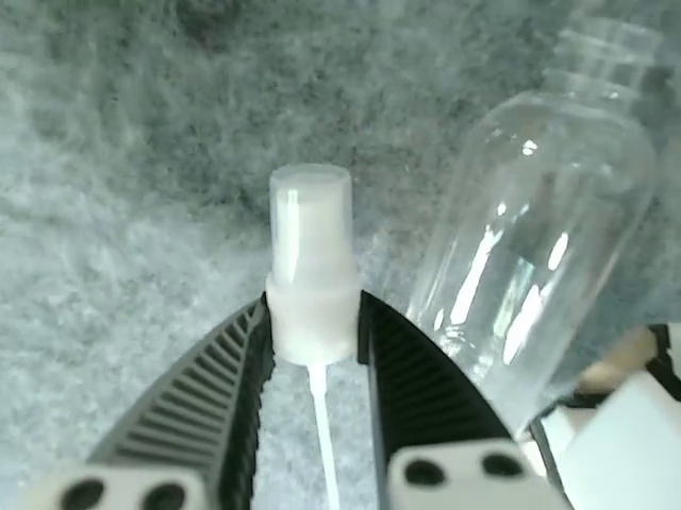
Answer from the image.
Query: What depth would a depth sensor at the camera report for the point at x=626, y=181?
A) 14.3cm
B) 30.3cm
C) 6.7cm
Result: A
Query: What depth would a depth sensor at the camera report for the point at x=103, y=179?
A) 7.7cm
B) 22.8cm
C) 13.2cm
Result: C
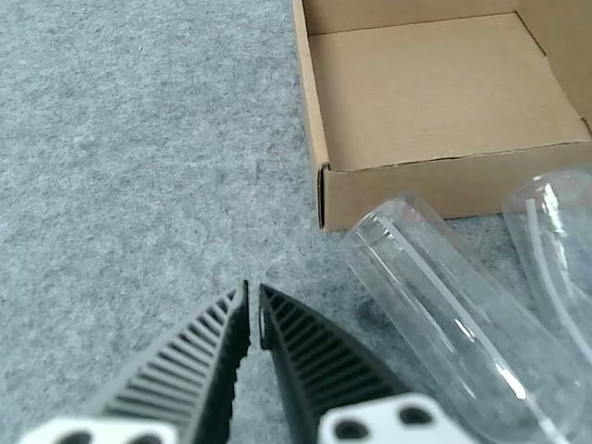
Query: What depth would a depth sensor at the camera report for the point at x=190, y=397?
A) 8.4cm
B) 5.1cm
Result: A
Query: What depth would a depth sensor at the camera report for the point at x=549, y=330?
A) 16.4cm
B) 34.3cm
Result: A
